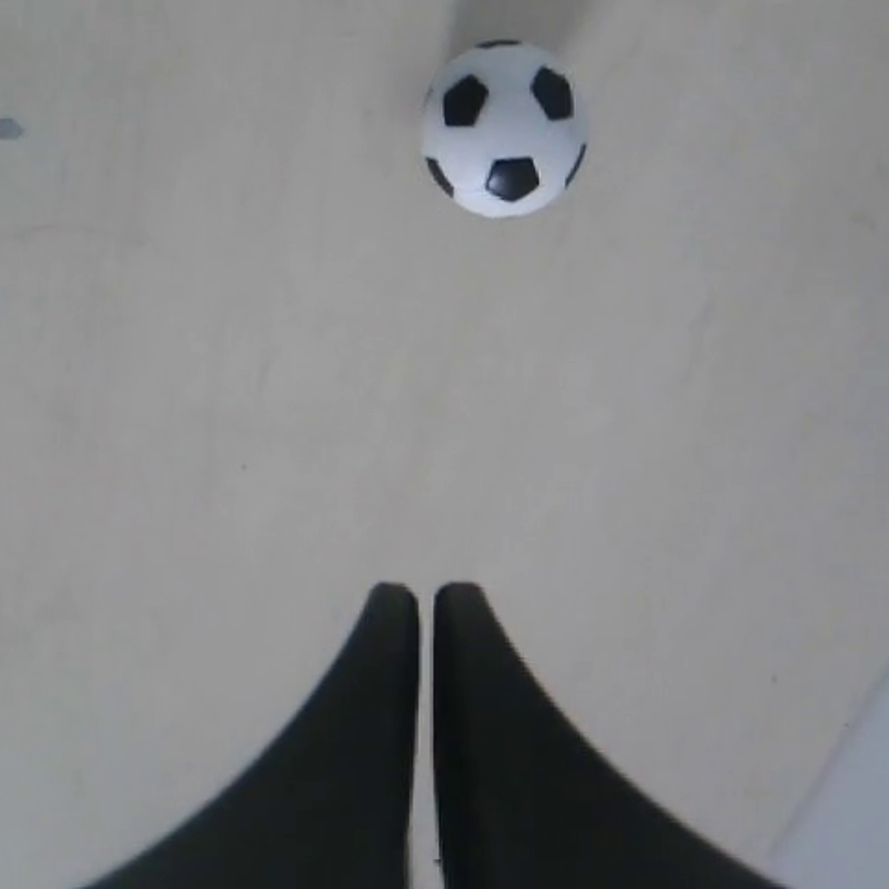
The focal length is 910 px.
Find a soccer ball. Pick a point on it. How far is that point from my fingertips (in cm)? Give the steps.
Where the fingertips would meet: pixel (437, 649), depth: about 12.0 cm
Soccer ball: pixel (504, 121), depth: about 18.0 cm
Forward = object depth - fingertip depth = 18.0 - 12.0 = 6.0 cm
Right of the fingertips: about 1.3 cm
Down from the fingertips: about -8.8 cm
Straight-line distance = sqrt(forward^2 + right^2 + down^2) = sqrt(6.0^2 + 1.3^2 + (-8.8)^2) = 10.7 cm
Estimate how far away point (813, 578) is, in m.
0.331
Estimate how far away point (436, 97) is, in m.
0.186
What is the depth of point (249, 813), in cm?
6.7
